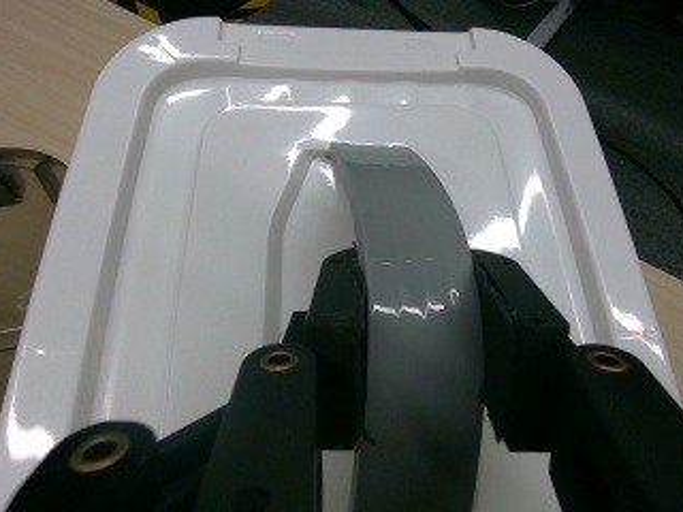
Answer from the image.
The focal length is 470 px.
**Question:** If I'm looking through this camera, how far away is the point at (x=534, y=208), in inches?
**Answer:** approx. 7.7 inches

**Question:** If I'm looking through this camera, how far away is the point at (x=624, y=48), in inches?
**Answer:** approx. 64.1 inches

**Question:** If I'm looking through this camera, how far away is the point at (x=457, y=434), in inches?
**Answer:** approx. 3.3 inches

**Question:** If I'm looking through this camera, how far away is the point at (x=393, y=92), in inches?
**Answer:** approx. 8.7 inches

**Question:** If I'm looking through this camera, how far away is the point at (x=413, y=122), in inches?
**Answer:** approx. 8.4 inches

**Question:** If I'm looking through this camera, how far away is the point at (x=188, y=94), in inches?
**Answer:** approx. 8.5 inches

